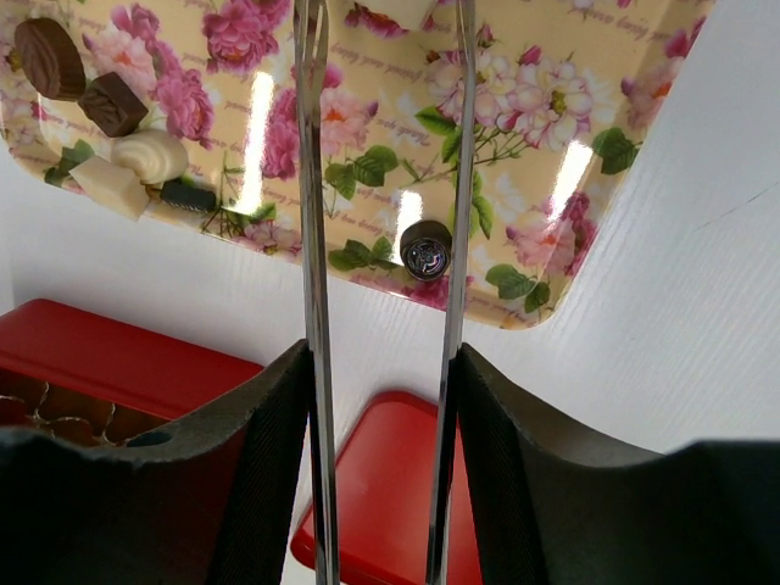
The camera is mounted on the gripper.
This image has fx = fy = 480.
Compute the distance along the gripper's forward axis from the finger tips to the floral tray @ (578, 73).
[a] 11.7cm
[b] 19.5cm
a
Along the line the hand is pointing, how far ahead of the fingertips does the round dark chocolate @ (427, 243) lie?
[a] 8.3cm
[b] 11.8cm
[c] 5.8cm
a
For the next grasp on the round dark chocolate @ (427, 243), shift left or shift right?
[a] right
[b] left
a
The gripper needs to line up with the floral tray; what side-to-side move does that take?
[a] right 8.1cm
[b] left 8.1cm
a
